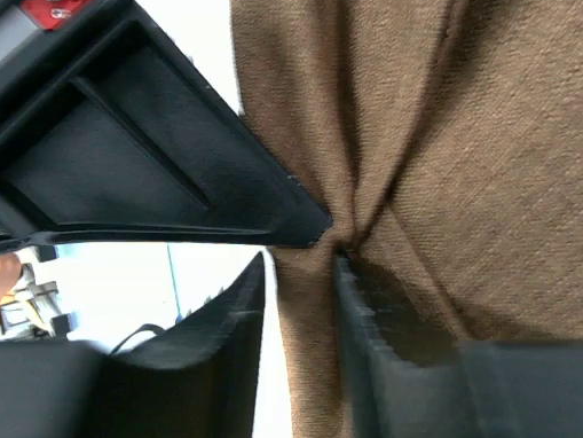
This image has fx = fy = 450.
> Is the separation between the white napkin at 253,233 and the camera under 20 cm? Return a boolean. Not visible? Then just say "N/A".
N/A
